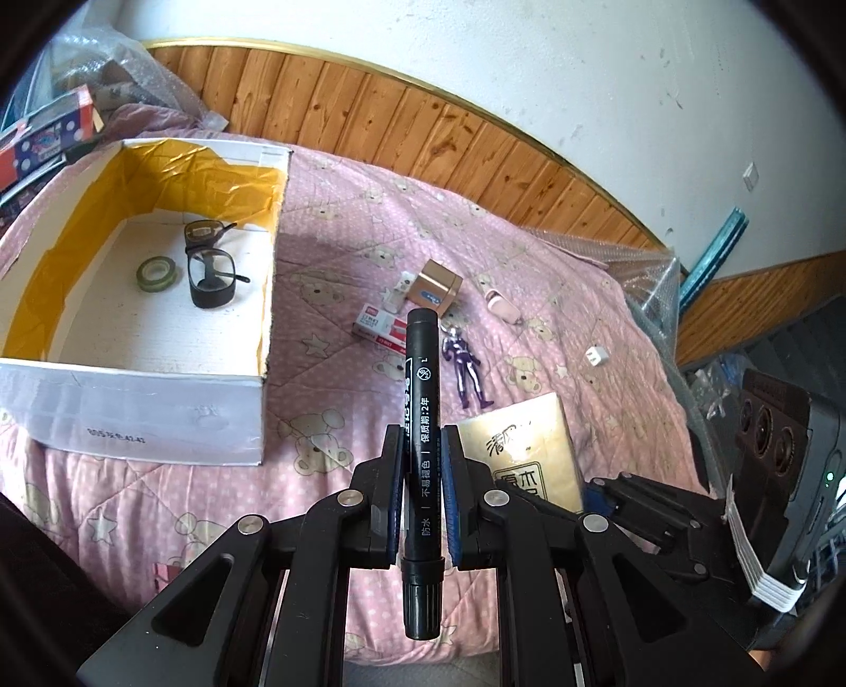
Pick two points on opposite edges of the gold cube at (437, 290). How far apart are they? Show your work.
Physical span: about 5.4 cm
Endpoints: (415, 277), (454, 300)
Span in pixels = sqrt((454 - 415)^2 + (300 - 277)^2) = 45 px
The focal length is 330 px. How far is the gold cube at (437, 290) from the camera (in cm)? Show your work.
Distance from the camera = focal length * physical span / span in pixels = 330 * 5.4 / 45 = 39.6 cm
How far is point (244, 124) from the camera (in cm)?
52.3
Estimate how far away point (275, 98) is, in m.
0.49
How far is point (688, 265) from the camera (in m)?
0.87
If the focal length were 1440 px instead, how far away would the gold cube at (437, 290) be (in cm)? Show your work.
Distance from the camera = focal length * physical span / span in pixels = 1440 * 5.4 / 45 = 172.8 cm
